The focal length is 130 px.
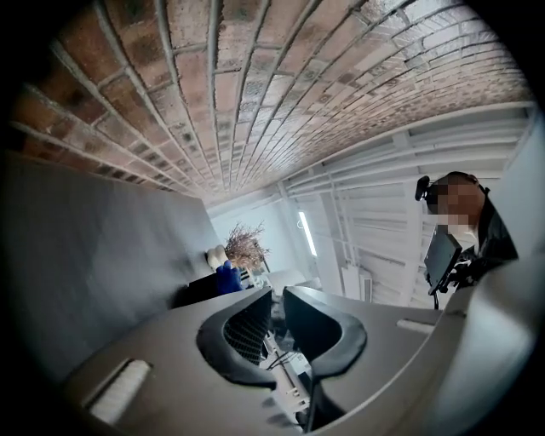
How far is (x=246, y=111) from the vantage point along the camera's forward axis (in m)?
0.291

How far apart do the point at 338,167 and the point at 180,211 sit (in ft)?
6.460

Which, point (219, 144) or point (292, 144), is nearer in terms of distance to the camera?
point (219, 144)

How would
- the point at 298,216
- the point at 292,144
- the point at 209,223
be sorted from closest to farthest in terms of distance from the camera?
the point at 292,144
the point at 209,223
the point at 298,216

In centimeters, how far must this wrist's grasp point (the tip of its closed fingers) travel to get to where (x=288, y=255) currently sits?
406.4

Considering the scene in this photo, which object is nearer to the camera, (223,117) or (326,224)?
(223,117)

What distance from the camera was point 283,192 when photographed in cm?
344.9

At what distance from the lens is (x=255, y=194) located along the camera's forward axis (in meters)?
3.658

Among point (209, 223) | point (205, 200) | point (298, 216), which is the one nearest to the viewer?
point (209, 223)

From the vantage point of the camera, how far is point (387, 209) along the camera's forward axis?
159.5 cm

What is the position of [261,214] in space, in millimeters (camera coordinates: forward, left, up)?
(3725, 411, 146)

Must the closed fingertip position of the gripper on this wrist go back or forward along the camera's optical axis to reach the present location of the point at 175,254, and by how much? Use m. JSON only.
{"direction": "forward", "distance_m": 0.154}

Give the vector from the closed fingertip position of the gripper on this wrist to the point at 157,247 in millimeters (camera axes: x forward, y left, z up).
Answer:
(88, 244, -3)

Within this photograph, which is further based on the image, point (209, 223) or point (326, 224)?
point (326, 224)

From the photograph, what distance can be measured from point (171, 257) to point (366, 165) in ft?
6.881

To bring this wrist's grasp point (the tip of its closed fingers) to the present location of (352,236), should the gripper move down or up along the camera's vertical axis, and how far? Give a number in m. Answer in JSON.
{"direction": "down", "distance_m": 0.275}

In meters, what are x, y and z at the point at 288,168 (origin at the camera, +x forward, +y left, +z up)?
(1.621, -0.162, 0.673)

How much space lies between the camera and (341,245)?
8.889ft

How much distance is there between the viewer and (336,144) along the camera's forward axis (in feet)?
3.338

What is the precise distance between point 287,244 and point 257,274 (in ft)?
4.220

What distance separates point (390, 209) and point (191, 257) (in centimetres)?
233.7

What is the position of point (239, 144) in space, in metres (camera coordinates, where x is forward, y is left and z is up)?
(0.483, 0.152, 0.314)

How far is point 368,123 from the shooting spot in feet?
1.956

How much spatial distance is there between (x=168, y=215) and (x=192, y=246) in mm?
138

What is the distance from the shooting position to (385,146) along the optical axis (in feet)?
4.208

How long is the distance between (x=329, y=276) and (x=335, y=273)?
1.242ft

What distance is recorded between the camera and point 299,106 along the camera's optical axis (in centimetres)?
33.5
